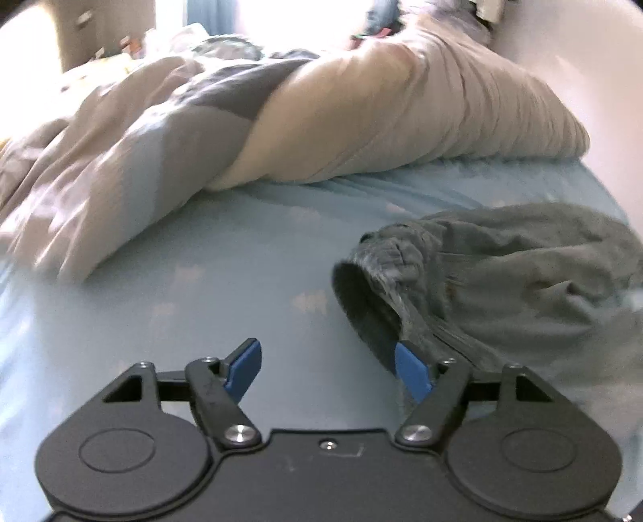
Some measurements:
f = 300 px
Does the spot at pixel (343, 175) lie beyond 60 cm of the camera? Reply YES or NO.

NO

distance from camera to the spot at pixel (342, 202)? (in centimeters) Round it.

34 cm

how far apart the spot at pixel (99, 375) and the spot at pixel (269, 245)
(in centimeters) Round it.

21 cm

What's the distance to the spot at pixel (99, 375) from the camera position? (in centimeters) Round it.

20 cm

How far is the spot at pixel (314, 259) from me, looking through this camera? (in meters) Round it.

0.29 m

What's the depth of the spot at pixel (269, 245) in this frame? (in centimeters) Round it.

30 cm

